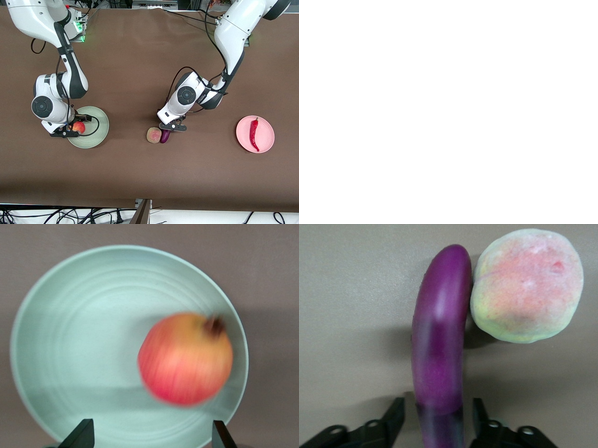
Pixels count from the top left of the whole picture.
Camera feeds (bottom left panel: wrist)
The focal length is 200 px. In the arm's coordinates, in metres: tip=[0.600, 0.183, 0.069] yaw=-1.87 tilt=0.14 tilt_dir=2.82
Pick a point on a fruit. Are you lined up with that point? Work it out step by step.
Fruit: at (185, 358)
Where the gripper would land: (158, 389)
Gap right in the picture ≈ 0.025 m
Gap up in the picture ≈ 0.054 m
Picture right, in the arm's axes = (cos(yaw), sin(yaw)) = (cos(-1.87), sin(-1.87)) = (-0.295, -0.956)
Picture up, in the arm's axes = (-sin(yaw), cos(yaw)) = (0.956, -0.295)
Move = gap right × picture right + gap up × picture up = 0.025 × (-0.295, -0.956) + 0.054 × (0.956, -0.295) = (0.044, -0.040) m
Target = tip + move = (0.600, 0.183) + (0.044, -0.040) = (0.644, 0.143) m
Distance to move = √(0.044² + (-0.040)²) = 0.059 m
Lined up (within 0.02 m)? 0.059 ≥ 0.02, so no
